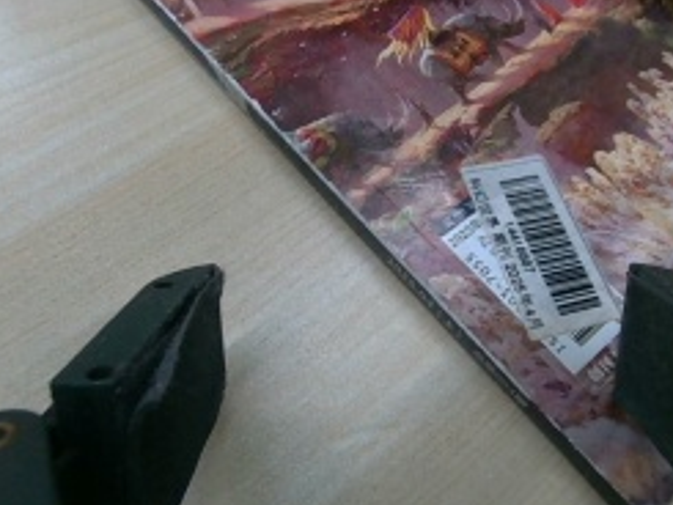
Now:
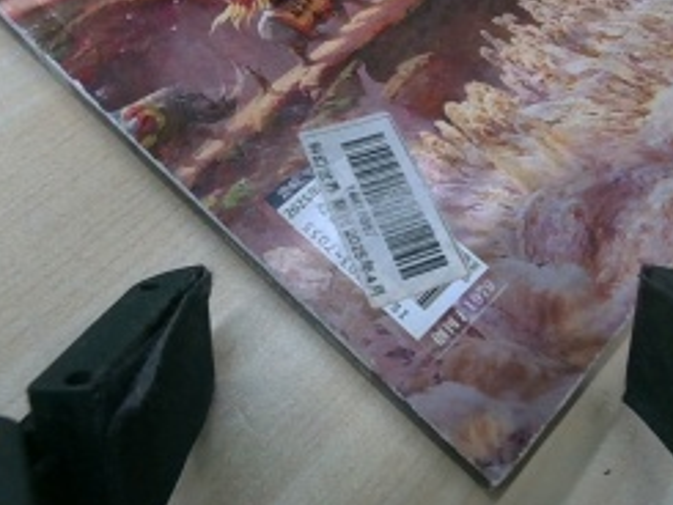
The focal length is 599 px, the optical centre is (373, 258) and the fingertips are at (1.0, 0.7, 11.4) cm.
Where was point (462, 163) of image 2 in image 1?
[612, 211]
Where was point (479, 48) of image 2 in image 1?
[626, 100]
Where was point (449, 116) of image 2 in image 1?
[598, 164]
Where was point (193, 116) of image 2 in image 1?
[362, 143]
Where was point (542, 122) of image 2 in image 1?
out of view
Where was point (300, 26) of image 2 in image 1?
[458, 66]
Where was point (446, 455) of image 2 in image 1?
[593, 488]
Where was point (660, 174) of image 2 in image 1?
out of view
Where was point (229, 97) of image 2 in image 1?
[395, 128]
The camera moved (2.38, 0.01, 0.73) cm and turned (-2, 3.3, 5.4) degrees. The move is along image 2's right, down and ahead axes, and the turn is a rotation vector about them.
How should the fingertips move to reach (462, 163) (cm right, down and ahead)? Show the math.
In image 1: (612, 211)
Lens distortion: small
Corrected for the turn = (612, 211) rotated by (2, -3.3, -5.4) degrees = (567, 171)
Disparity in x = 567 - 462 = 105 px
Pixels from centre = 567 - 373 = 194 px
Depth = (focal length * move right - pixels from centre * move ahead) / disparity = (599 * 2.38 - 194 * 0.73) / 105 = (1425.62 - 141.62) / 105 = 1284 / 105 = 12.2 cm
Right of the camera = (x - centre x) * depth / focal length = (462 - 373) * 12.2 / 599 = 1.8 cm
Down from the camera = (y - centre y) * depth / focal length = (163 - 258) * 12.2 / 599 = -1.9 cm
Offset = (right, down, depth) - fingertips = (1.8, -1.9, 12.2) - (1.0, 0.7, 11.4) = (0.8, -2.6, 0.8) cm
Would the fingertips close on that exact spot? no
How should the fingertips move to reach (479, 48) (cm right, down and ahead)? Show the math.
In image 1: (626, 100)
Lens distortion: small
Corrected for the turn = (626, 100) rotated by (2, -3.3, -5.4) degrees = (572, 60)
Disparity in x = 572 - 479 = 93 px
Pixels from centre = 572 - 373 = 199 px
Depth = (focal length * move right - pixels from centre * move ahead) / disparity = (599 * 2.38 - 199 * 0.73) / 93 = (1425.62 - 145.27) / 93 = 1280.35 / 93 = 13.8 cm
Right of the camera = (x - centre x) * depth / focal length = (479 - 373) * 13.8 / 599 = 2.4 cm
Down from the camera = (y - centre y) * depth / focal length = (48 - 258) * 13.8 / 599 = -4.8 cm
Offset = (right, down, depth) - fingertips = (2.4, -4.8, 13.8) - (1.0, 0.7, 11.4) = (1.4, -5.5, 2.4) cm
Would the fingertips close on that exact spot? no
